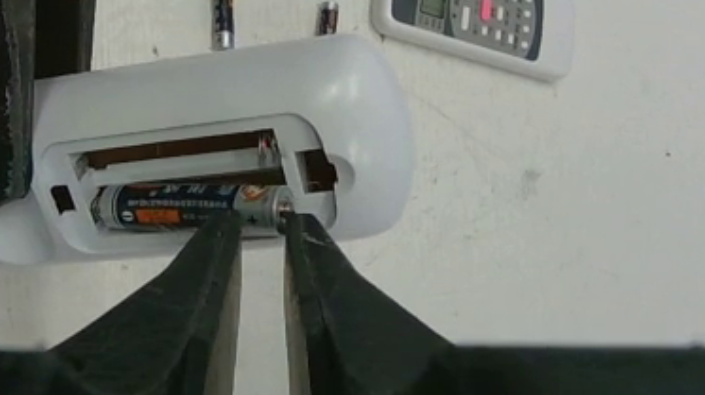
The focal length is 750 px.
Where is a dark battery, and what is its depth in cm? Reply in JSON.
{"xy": [174, 203], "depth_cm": 15.3}
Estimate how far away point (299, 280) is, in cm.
10.5
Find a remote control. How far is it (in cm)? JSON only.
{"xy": [363, 112], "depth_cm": 13.9}
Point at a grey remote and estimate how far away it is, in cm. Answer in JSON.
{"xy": [471, 8], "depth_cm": 42.8}
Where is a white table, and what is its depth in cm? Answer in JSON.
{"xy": [619, 235], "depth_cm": 46.7}
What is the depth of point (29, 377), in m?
0.03
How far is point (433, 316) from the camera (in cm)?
41.3
